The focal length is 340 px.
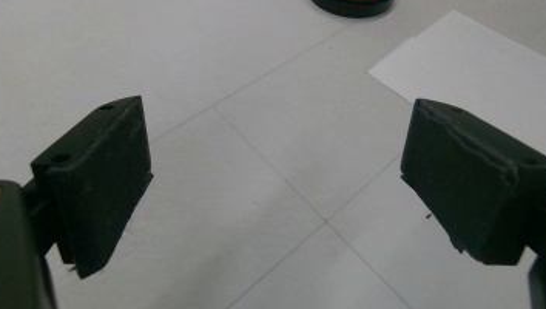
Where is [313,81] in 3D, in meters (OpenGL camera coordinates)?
(0.025, 0.046, -0.209)

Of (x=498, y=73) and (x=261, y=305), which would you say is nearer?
(x=261, y=305)

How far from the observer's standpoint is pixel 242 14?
24.2 cm

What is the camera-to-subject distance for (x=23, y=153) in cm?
16.4

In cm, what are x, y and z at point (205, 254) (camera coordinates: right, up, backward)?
(-3.0, -4.4, -14.5)

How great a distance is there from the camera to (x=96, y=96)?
0.190 m

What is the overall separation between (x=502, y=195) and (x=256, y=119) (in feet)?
0.439

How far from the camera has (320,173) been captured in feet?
0.567

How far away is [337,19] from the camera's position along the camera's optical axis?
24.6 centimetres

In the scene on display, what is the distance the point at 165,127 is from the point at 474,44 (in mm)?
218

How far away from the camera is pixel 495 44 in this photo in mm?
241

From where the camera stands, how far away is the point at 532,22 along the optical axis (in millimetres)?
258

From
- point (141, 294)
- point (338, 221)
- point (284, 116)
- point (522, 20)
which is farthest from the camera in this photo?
point (522, 20)

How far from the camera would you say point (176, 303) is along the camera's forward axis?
13.3 centimetres

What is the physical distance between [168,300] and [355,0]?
0.223m

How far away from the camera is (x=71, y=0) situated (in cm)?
23.8

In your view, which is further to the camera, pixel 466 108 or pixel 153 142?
pixel 466 108

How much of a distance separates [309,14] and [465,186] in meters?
0.201

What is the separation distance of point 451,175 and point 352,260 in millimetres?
77

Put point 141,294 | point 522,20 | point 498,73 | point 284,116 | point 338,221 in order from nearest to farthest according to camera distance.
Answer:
point 141,294
point 338,221
point 284,116
point 498,73
point 522,20

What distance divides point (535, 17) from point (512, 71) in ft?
0.243

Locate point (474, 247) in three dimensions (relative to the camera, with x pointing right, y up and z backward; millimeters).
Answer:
(46, -21, -80)
